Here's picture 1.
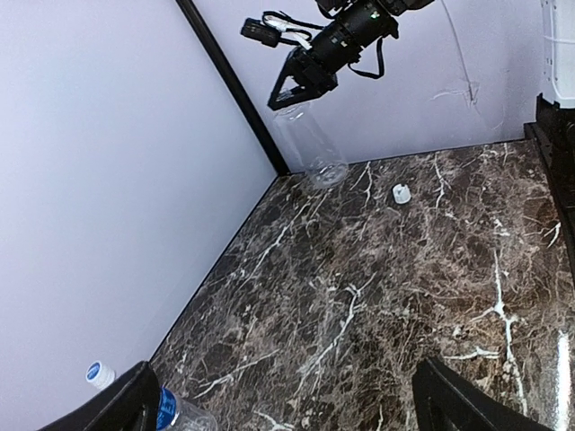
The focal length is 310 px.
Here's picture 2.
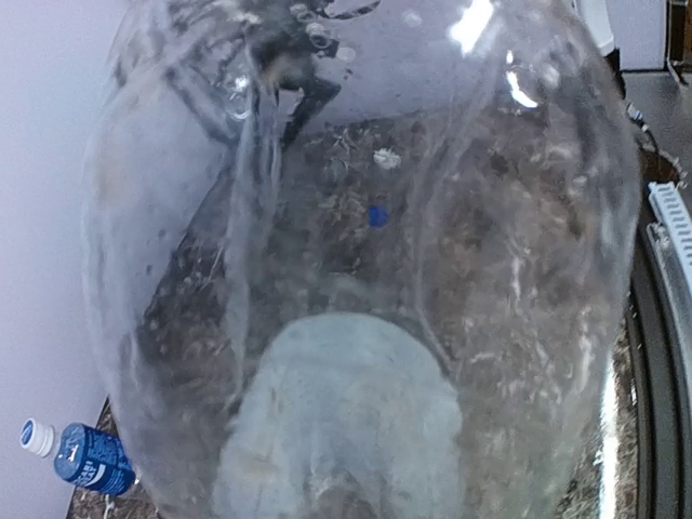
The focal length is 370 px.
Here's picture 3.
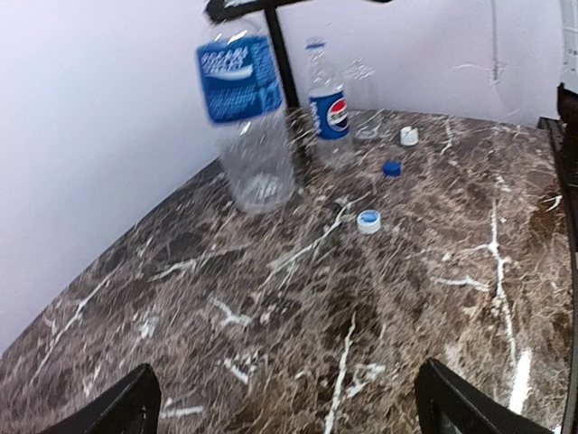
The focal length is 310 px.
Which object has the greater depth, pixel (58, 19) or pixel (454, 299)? pixel (58, 19)
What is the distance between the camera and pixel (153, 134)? 60.1 cm
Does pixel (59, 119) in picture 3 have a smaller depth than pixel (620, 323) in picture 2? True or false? false
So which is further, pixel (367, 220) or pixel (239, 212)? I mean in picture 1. pixel (239, 212)
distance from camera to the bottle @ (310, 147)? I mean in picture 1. 88.4 cm
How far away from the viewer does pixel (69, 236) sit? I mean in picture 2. 50.1 cm
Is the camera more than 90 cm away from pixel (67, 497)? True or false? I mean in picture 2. false
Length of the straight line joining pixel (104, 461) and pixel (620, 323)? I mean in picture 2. 51.1 cm
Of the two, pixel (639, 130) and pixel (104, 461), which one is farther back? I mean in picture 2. pixel (639, 130)
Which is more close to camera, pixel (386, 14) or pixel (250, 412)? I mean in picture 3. pixel (250, 412)
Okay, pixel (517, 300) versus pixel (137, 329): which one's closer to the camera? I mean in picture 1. pixel (517, 300)
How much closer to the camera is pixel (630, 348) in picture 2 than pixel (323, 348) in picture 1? 14.4 cm
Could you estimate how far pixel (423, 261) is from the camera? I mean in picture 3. 33.9 cm
